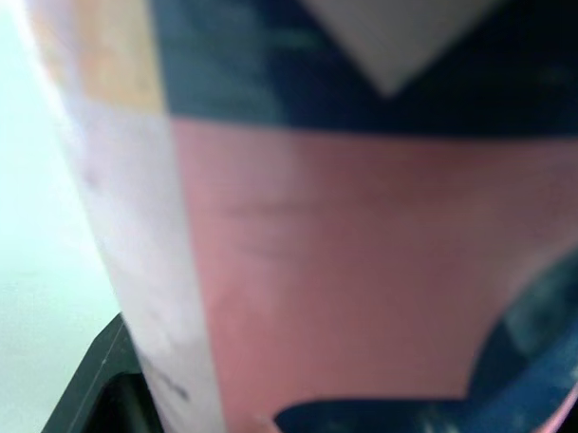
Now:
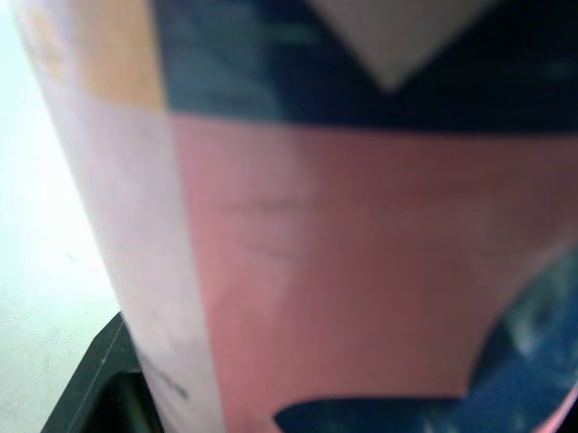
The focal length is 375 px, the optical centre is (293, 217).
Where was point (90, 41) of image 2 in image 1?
moved
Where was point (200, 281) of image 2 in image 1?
moved
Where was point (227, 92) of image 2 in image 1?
moved
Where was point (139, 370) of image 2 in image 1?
on the gripper
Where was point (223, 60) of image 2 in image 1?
moved
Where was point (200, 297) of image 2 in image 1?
moved
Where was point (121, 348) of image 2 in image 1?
on the gripper
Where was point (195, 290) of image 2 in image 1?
moved
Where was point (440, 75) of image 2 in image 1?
moved
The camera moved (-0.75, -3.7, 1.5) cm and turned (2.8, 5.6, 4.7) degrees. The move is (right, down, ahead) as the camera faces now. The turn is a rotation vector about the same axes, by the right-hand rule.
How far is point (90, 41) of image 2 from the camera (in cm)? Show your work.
In image 1: it moved, so can't triangulate
Depth by eye ≈ 6.7 cm
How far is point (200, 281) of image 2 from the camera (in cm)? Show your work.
In image 1: it moved, so can't triangulate
Depth by eye ≈ 6.0 cm
